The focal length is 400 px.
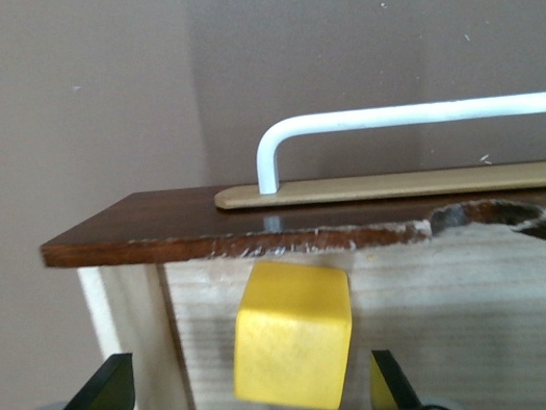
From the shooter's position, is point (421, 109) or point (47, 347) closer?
point (421, 109)

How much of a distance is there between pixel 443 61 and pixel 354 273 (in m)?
0.169

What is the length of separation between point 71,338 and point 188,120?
10.09 inches

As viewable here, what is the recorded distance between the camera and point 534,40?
26.5 centimetres

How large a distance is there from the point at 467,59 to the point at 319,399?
239 millimetres

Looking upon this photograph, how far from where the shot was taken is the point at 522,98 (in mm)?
142

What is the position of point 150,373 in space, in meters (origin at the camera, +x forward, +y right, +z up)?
(0.208, -0.064, -0.087)

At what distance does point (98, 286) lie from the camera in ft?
0.568

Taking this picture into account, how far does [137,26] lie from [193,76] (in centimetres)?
5.3

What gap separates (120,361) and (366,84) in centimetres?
23.7

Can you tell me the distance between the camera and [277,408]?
24.5 cm

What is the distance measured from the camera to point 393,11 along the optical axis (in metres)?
0.270

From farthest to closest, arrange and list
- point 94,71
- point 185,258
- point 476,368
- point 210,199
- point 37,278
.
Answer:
point 37,278, point 94,71, point 476,368, point 210,199, point 185,258

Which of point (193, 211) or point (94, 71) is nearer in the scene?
point (193, 211)

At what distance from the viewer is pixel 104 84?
0.311 m

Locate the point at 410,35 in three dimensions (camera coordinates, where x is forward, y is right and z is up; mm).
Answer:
(274, 94, 116)

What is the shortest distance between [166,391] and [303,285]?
10.9 centimetres

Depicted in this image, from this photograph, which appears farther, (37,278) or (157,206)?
(37,278)

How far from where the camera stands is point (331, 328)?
15.9cm

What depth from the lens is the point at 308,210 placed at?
149mm

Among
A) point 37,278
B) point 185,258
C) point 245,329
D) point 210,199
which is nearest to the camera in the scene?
point 185,258

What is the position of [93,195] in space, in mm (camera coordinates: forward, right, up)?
(345, -153, 8)

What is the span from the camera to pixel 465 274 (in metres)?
0.199
